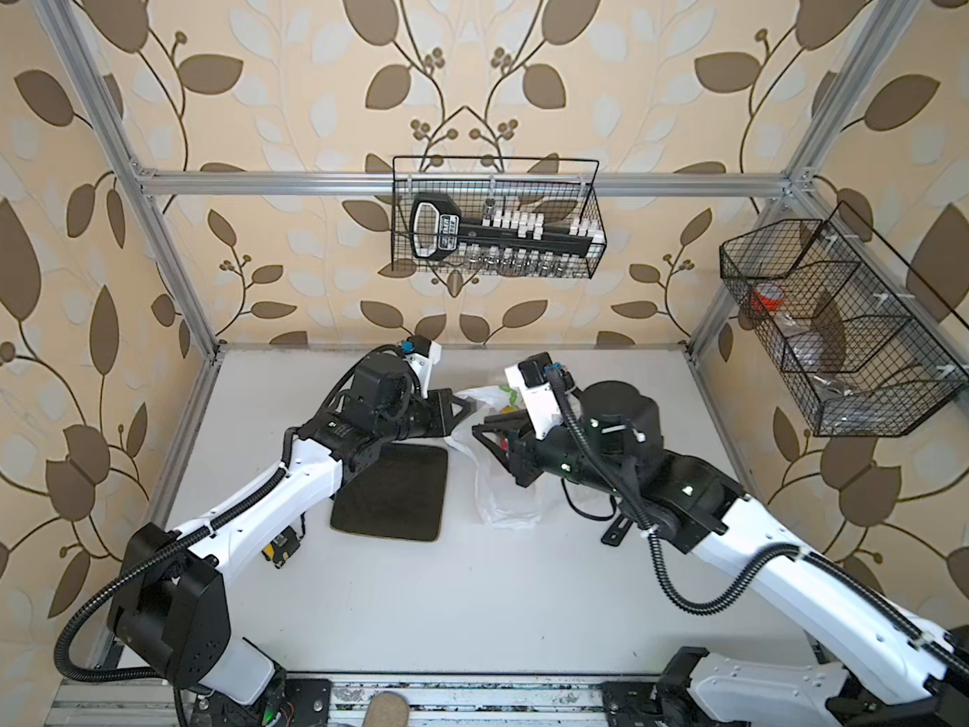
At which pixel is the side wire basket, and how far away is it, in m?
(868, 349), 0.738 m
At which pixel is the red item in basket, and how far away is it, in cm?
(766, 296), 89.5 cm
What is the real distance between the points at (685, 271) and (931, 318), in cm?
46.3
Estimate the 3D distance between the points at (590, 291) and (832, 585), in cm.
81.9
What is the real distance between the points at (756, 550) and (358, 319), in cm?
93.6
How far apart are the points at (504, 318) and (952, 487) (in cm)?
79.7
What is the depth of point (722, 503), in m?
0.47
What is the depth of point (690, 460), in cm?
51.3
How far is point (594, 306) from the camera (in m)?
1.18
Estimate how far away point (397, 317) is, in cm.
120.5
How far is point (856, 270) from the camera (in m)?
0.77
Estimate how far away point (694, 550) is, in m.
0.48
